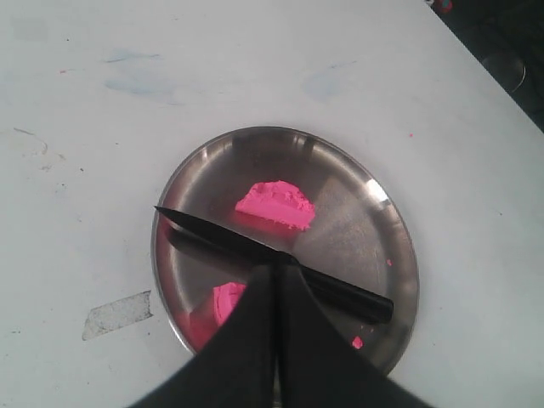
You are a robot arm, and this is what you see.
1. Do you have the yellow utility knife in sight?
No.
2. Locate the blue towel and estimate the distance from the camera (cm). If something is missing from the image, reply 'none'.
none
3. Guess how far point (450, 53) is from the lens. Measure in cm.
~65.9 cm.
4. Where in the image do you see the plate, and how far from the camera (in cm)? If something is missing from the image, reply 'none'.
(357, 221), 43.5 cm
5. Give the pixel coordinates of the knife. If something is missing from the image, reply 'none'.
(213, 232)
